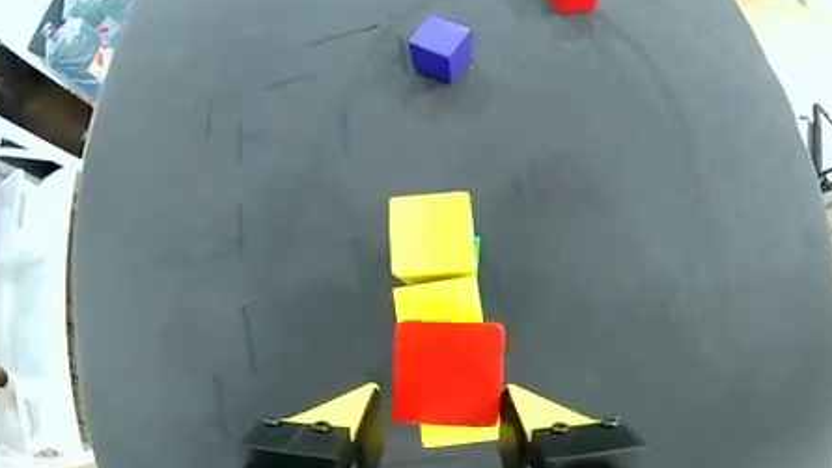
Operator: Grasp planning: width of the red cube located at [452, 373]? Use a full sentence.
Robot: From the image, the width of the red cube located at [452, 373] is estimated at 31 millimeters.
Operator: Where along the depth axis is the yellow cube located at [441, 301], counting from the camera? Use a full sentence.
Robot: From the viewpoint of this photo, the yellow cube located at [441, 301] is 137 millimeters away.
